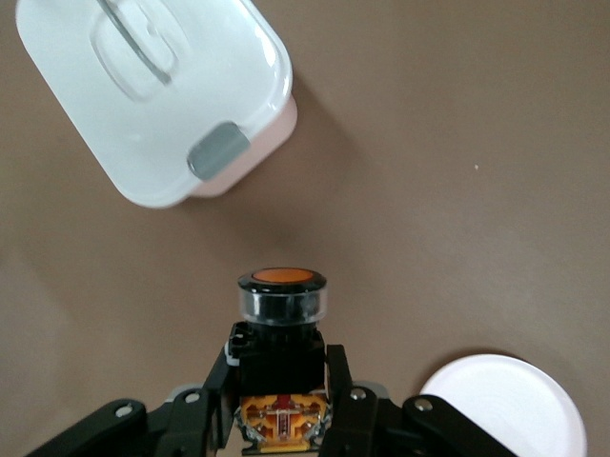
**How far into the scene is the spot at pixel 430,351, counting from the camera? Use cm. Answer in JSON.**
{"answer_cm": 46.8}

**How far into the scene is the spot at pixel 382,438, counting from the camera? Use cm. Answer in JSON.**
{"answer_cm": 10.4}

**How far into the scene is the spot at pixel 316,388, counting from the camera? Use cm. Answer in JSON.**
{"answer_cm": 14.0}

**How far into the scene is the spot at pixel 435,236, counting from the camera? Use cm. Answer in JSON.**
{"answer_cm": 47.1}

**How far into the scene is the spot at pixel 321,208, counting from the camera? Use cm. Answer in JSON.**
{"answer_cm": 50.5}

